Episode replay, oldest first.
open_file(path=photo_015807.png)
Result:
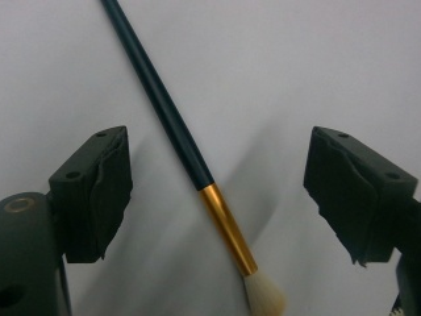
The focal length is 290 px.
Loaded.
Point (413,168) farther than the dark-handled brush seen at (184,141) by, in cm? 2.8
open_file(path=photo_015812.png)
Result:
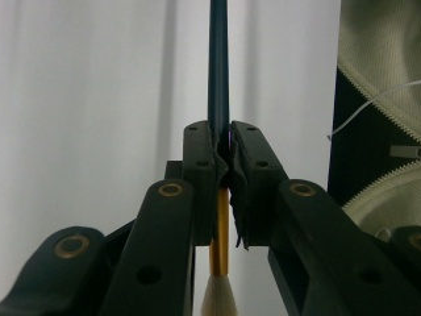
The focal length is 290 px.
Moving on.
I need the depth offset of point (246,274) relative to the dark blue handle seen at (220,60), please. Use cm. 7.4
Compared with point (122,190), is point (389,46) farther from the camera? Yes
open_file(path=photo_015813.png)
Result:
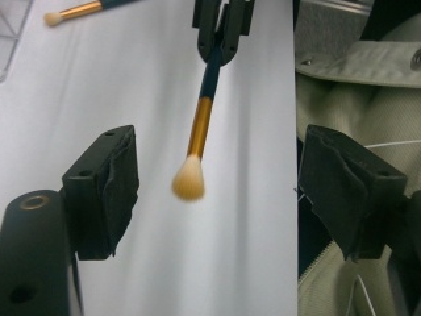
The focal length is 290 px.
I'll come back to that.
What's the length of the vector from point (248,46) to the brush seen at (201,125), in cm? 16.2
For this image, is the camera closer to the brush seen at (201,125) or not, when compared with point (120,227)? No
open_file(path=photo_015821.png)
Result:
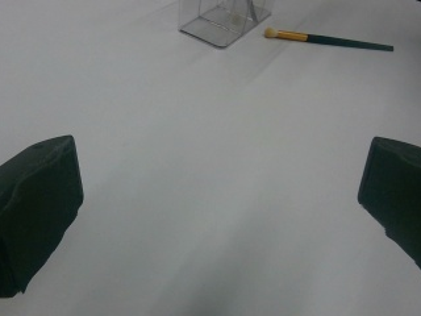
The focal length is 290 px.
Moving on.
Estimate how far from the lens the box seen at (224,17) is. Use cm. 30.0
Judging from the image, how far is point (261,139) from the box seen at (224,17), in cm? 15.8
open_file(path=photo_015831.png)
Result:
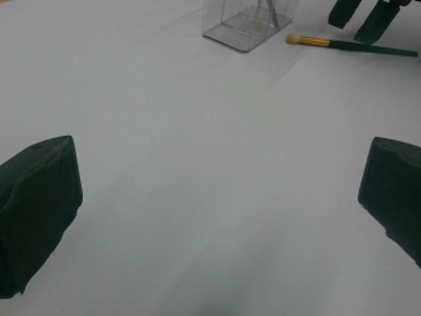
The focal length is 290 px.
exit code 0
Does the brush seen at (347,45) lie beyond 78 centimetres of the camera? No
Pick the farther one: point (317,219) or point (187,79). point (187,79)
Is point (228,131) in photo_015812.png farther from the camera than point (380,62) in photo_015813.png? No
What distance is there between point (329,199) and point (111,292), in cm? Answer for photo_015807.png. 7.9
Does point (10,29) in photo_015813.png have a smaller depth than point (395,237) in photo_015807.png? No
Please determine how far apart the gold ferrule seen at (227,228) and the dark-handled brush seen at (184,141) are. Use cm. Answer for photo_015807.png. 3.6
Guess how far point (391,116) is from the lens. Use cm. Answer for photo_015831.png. 25.8
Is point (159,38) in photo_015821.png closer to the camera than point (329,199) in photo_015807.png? No
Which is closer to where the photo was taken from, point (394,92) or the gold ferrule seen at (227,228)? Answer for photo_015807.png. gold ferrule seen at (227,228)
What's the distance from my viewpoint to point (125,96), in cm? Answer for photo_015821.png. 22.9
